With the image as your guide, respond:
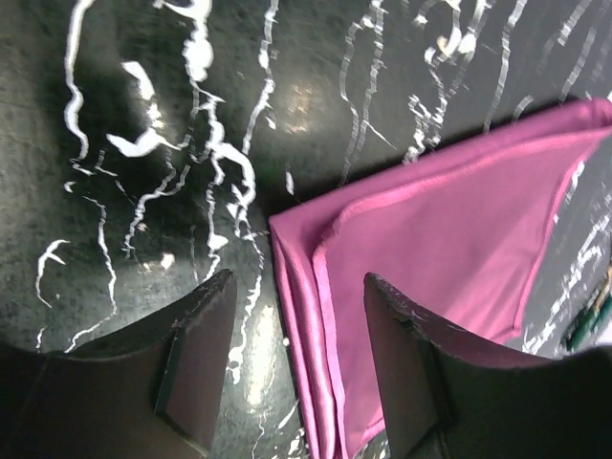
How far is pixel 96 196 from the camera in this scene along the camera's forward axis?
4.86 inches

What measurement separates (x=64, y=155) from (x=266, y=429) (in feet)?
0.666

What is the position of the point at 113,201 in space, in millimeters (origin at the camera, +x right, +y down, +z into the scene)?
(-67, -11, 127)

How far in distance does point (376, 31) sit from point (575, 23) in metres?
0.141

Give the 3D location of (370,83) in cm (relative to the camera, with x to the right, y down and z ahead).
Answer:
(2.7, -6.3, 15.7)

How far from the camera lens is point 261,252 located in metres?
0.170

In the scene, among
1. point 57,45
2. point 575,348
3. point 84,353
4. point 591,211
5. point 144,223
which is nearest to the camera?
point 84,353

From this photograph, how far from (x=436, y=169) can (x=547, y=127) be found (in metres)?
0.092

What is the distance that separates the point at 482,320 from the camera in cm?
32.6

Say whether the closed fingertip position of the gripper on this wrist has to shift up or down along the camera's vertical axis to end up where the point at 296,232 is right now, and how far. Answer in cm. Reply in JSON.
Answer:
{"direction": "up", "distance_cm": 1.9}

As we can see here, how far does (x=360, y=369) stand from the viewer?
0.249m

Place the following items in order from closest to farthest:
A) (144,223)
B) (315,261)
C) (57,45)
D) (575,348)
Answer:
(57,45) → (144,223) → (315,261) → (575,348)

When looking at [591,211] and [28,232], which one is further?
[591,211]

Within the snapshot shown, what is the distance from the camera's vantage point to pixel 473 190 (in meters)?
0.224

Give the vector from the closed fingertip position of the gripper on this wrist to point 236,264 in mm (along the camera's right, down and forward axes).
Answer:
(-30, -5, 17)

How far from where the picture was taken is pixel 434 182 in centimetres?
19.7

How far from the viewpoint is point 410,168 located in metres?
0.191

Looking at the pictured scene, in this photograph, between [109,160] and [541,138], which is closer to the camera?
[109,160]

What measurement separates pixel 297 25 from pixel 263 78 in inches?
0.87

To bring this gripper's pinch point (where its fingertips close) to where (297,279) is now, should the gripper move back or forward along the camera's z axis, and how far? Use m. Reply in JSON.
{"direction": "forward", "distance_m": 0.019}

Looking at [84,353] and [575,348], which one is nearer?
[84,353]

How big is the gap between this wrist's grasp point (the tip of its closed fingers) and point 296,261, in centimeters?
1.6

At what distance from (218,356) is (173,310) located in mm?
27

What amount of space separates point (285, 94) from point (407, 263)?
13.0 cm

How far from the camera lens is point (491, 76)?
0.631 ft

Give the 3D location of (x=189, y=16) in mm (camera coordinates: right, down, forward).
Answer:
(-36, -66, 113)

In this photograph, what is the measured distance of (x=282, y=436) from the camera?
254 millimetres
